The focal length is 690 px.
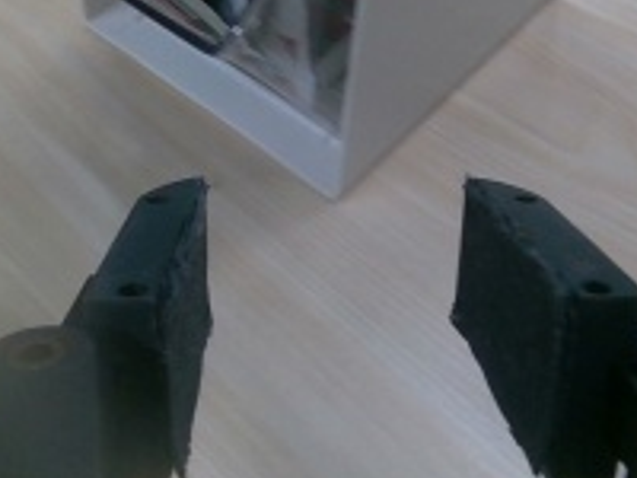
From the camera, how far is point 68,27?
0.271 metres

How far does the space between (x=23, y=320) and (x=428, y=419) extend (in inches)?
4.65

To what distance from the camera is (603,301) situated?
73 mm

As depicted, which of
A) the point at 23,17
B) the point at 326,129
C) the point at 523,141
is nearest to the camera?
the point at 326,129

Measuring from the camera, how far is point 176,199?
3.80 inches

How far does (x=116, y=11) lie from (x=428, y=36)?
138mm

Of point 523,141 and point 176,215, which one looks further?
point 523,141

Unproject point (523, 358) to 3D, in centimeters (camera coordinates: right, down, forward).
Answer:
(2.4, 1.4, 8.5)

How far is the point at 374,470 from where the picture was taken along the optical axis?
0.172 metres

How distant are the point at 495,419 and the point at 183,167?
0.122m

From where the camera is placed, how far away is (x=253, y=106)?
0.764 ft

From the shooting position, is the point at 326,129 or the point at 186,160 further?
the point at 186,160

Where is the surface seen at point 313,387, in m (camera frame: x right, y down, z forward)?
(-0.002, 0.038, 0.184)

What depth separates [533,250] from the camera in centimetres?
8.3

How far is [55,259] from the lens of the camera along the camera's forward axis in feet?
0.694

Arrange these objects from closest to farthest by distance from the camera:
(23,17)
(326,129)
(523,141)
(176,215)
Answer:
(176,215) → (326,129) → (523,141) → (23,17)

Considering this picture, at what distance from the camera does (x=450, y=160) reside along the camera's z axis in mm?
219

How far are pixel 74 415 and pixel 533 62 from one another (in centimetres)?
21.5

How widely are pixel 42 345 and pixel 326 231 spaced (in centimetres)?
14.3

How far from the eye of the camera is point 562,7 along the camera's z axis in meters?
0.251

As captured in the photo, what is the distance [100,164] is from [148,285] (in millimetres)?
169

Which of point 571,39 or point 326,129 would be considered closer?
point 326,129

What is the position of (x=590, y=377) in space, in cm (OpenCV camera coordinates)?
(2.9, 1.5, 7.7)
